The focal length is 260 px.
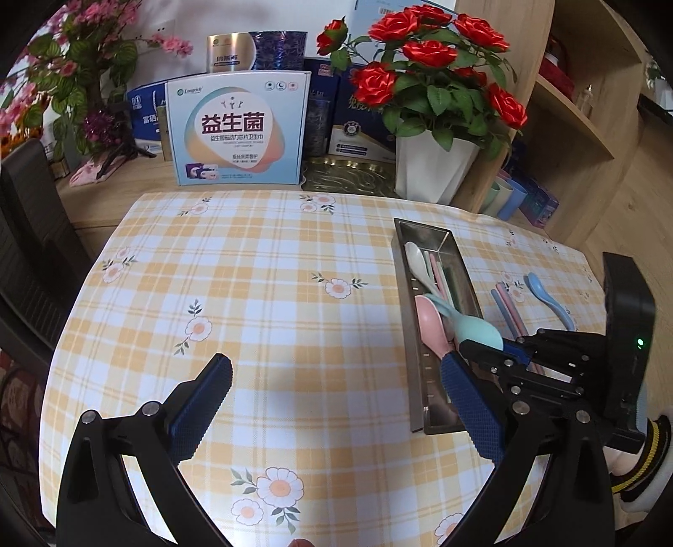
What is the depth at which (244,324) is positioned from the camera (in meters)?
0.259

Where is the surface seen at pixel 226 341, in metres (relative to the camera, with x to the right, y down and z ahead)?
(-0.110, 0.062, 0.243)

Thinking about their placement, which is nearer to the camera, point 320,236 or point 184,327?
point 184,327

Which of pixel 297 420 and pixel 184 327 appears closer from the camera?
pixel 297 420

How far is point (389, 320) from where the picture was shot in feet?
0.958

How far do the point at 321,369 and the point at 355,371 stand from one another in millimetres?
34

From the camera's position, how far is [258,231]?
357mm

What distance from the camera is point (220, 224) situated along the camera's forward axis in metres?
0.357

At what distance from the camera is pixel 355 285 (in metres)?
0.318

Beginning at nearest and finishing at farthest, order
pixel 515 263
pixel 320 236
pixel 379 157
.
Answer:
pixel 320 236 → pixel 515 263 → pixel 379 157

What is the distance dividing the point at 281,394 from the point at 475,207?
0.488 metres

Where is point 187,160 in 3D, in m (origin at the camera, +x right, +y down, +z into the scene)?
(-0.298, -0.242, 0.423)

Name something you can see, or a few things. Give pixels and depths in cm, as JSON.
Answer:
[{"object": "tabletop", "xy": [261, 303], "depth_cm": 28.0}]

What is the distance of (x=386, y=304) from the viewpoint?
1.006 feet

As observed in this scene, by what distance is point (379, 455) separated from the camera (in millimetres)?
191

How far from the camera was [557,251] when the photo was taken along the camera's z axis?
512mm

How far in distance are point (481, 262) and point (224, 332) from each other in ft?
1.334

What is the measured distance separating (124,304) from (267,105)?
38.8 centimetres
